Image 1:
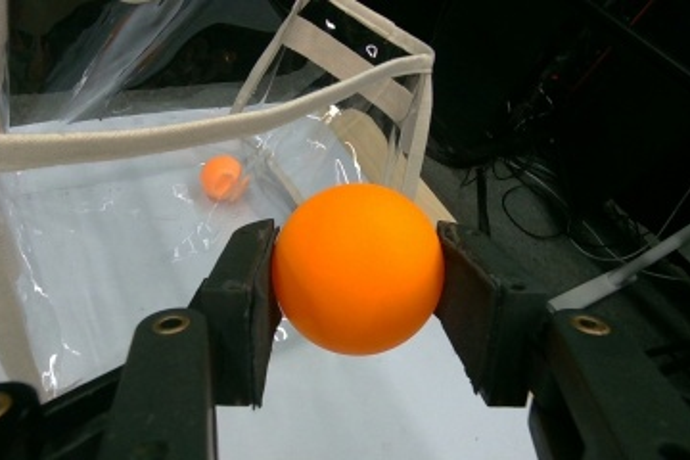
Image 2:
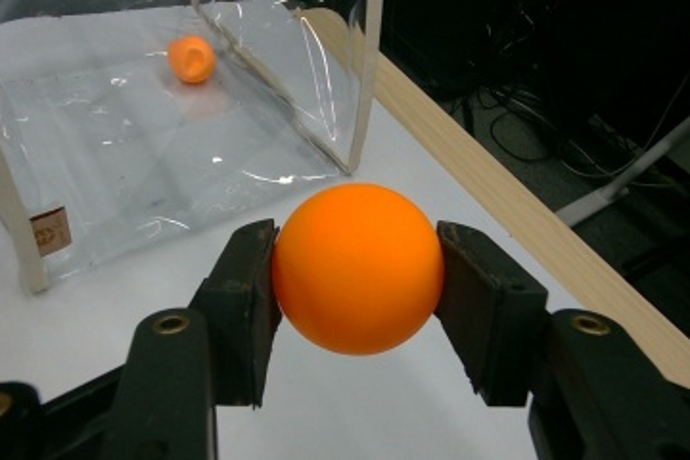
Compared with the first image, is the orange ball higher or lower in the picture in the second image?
Higher
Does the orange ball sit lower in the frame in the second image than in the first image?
No
